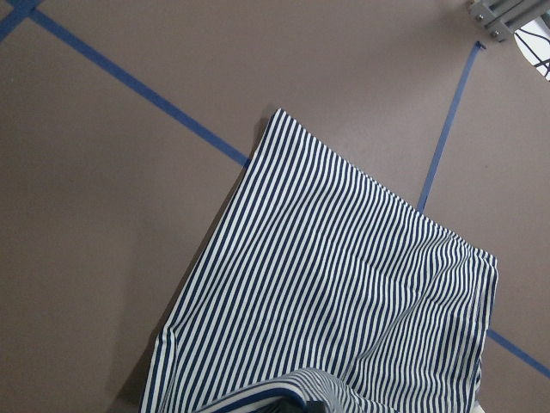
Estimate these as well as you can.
From the look of it, the surface at (x=446, y=170) is forty-six centimetres from the camera.
The camera sees the surface at (x=260, y=184) at a depth of thirty-six centimetres.
In this image, the depth of the surface at (x=3, y=134) is roughly twenty-nine centimetres.
The distance between the lens and the surface at (x=507, y=328) is forty-six centimetres.
Measured point to point, the surface at (x=446, y=170) and the surface at (x=260, y=184) are twenty-four centimetres apart.
The estimated depth of the surface at (x=498, y=204) from the camera is forty-nine centimetres.
The depth of the surface at (x=217, y=217) is thirty-four centimetres.
